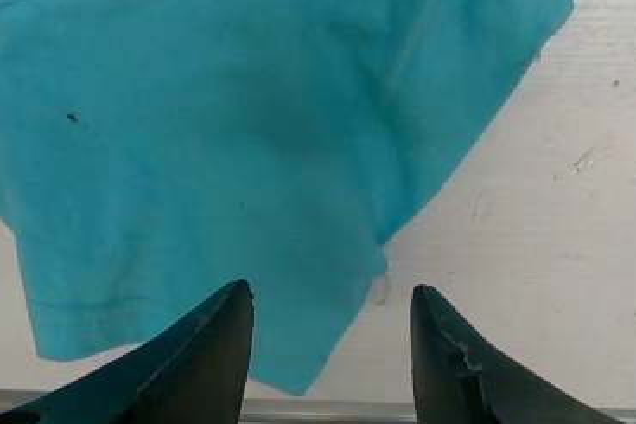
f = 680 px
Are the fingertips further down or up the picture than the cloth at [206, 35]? Down
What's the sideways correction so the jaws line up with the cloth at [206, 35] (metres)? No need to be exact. Left 0.04 m
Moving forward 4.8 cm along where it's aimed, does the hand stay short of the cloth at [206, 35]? Yes
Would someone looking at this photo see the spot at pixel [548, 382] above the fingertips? No
